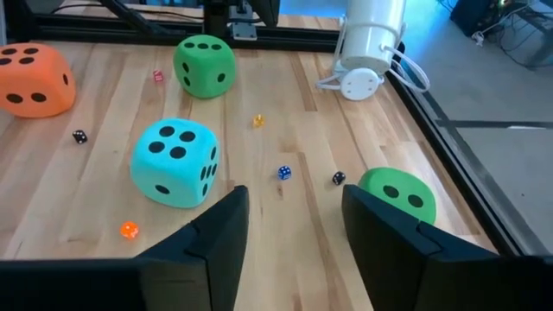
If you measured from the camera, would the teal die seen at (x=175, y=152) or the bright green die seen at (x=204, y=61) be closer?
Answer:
teal die
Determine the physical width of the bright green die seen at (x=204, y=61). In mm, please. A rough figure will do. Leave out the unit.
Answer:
101
